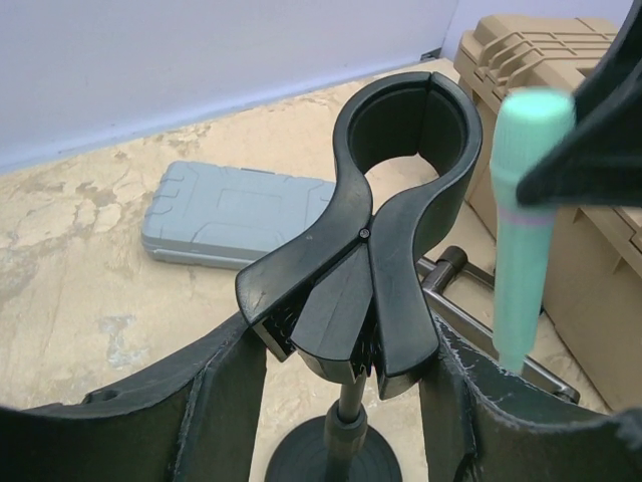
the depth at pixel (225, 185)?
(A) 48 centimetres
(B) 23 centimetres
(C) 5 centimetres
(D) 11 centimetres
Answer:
A
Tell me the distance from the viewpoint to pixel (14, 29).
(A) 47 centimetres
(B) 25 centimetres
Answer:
A
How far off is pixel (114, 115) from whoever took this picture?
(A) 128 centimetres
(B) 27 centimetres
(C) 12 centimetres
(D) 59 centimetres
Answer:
D
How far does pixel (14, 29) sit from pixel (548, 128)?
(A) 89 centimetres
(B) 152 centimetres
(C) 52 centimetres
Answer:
C
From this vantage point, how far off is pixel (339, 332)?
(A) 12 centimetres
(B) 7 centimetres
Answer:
A
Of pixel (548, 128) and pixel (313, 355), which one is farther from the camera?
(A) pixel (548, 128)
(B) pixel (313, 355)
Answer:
A
